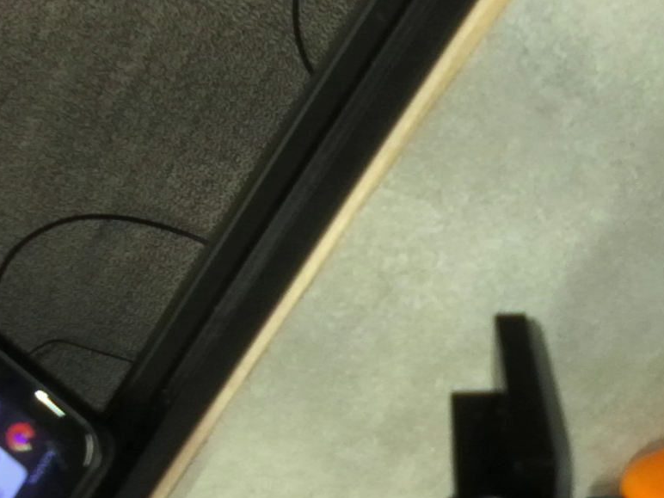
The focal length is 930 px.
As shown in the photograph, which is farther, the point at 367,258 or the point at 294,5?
the point at 294,5

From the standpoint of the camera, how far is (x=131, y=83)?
1035 millimetres

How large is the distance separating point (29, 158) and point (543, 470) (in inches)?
39.97

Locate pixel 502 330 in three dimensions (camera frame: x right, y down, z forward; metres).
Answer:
(0.025, 0.012, 0.135)

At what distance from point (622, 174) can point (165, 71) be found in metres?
0.839

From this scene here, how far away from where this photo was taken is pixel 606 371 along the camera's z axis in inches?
10.56

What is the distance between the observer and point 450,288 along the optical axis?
0.255 metres

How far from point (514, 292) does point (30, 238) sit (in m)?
0.910

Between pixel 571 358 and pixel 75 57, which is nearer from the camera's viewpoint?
pixel 571 358

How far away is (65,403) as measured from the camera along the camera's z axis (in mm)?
244

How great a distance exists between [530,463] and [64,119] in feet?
3.267

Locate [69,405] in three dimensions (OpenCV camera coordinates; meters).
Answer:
(-0.066, 0.040, 0.244)

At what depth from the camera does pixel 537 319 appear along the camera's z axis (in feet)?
0.854

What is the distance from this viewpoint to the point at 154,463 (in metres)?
0.263

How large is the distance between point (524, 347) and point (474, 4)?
0.123m

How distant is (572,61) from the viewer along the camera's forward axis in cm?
23.6

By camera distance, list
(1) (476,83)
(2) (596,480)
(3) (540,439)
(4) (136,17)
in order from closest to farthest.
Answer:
(3) (540,439) → (1) (476,83) → (2) (596,480) → (4) (136,17)

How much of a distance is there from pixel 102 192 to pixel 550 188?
88.3cm

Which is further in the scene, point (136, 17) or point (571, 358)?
point (136, 17)

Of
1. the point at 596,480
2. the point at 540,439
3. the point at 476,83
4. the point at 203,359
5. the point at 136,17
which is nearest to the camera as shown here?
the point at 540,439

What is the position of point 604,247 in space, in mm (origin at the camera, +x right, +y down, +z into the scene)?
(76, -1, 254)

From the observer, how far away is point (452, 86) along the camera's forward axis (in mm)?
236

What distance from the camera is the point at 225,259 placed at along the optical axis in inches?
9.87
